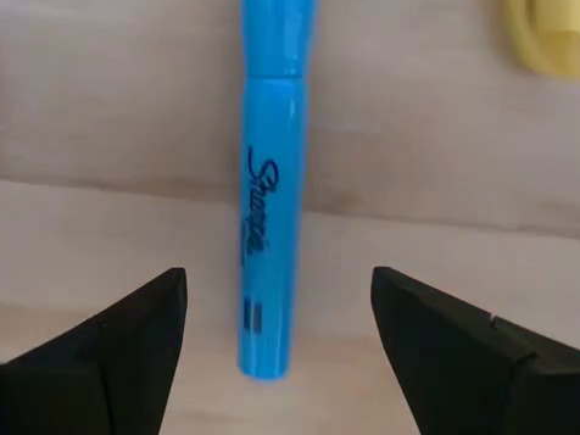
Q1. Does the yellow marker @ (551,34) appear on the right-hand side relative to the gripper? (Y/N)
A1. Y

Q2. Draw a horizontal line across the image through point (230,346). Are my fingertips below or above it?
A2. above

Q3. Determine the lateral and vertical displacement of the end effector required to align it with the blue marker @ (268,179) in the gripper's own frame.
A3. left by 0.5 cm / up by 3.0 cm

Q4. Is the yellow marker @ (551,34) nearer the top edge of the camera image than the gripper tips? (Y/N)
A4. Y

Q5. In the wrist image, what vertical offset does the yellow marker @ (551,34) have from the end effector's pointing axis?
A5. up by 6.5 cm

